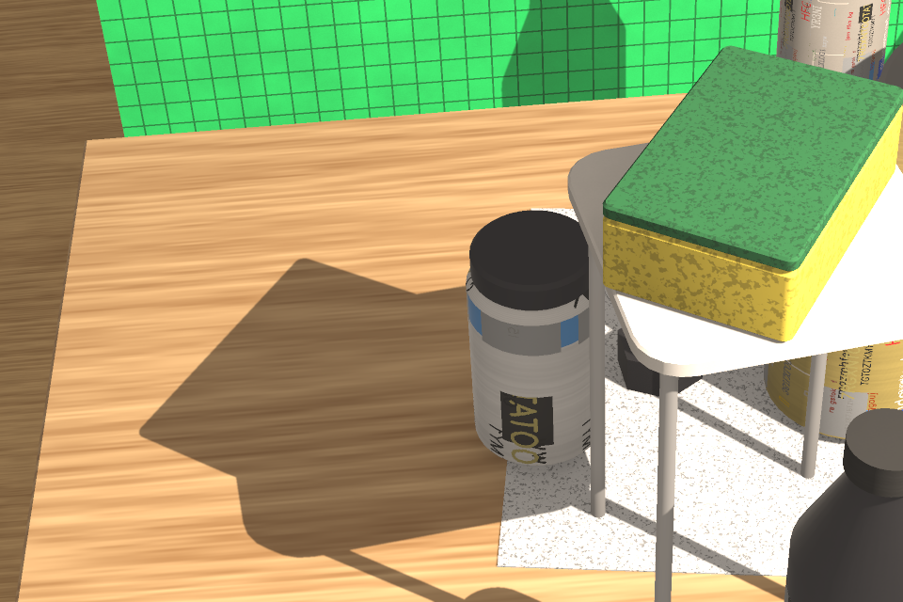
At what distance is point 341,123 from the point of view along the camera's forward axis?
112.6 cm

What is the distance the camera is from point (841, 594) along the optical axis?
2.164 feet

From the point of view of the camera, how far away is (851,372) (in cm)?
86.8

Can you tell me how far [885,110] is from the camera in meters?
0.699

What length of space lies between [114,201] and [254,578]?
30.5cm

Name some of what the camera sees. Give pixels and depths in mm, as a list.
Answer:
- sponge (752,191): 667 mm

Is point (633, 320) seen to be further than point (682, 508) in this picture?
No

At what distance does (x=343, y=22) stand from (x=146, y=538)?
516mm

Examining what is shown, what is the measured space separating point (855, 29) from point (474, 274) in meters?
0.302

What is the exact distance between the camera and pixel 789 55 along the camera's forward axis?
1.042 meters

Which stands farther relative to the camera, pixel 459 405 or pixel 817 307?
pixel 459 405

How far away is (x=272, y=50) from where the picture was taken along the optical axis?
4.283 feet

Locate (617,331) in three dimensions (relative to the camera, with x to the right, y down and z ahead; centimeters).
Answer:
(8.6, 1.6, 97.1)

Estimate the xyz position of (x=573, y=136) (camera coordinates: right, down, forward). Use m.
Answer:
(0.071, -0.096, 1.103)

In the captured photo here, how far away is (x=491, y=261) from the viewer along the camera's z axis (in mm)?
840

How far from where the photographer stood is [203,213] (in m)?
1.067

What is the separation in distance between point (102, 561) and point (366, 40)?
53.7cm
